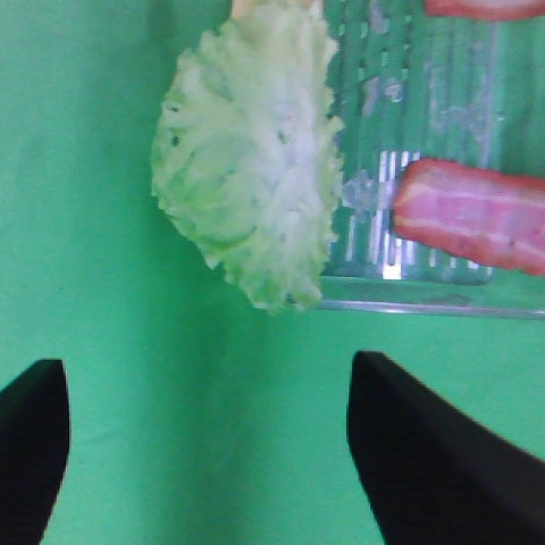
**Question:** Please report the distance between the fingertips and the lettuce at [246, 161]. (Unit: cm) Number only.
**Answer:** 10.9

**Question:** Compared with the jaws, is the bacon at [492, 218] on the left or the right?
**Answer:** right

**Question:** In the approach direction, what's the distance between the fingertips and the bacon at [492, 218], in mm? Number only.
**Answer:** 151

